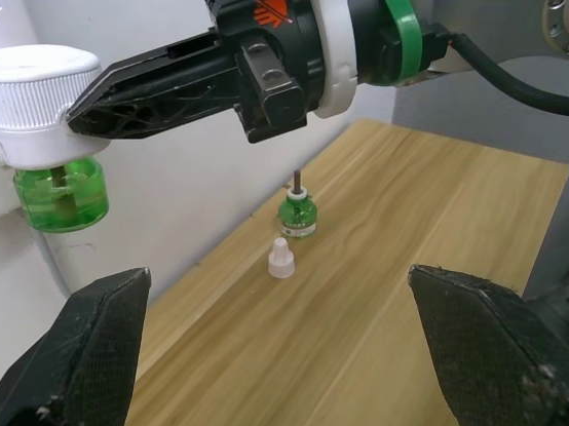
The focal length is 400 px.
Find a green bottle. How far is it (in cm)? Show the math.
Location: (297, 210)
Edge pixels: (297, 171), (297, 237)
Span in the image = 237 − 171 = 66 px
Actual span ≈ 8.1 cm
Distance from the camera = focal length × actual span ÷ span in the image = 400 × 8.1 ÷ 66 = 49.1 cm
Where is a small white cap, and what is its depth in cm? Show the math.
Location: (281, 259)
Edge pixels: (281, 237), (281, 278)
Span in the image = 278 − 237 = 41 px
Actual span ≈ 4.6 cm
Distance from the camera = focal length × actual span ÷ span in the image = 400 × 4.6 ÷ 41 = 44.9 cm
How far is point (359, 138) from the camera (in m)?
0.652
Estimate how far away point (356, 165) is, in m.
0.593
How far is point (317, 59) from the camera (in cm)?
16.0
